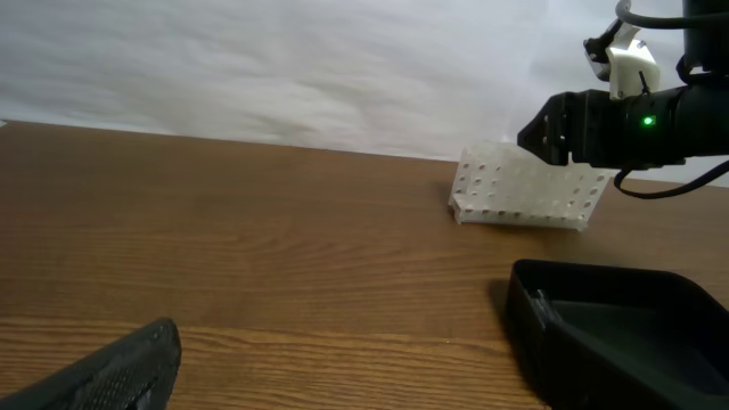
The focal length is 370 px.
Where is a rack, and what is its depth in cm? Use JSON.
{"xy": [526, 190], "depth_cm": 46.0}
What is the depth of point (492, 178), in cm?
44.9
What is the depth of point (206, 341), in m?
0.286
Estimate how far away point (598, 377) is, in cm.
7.2
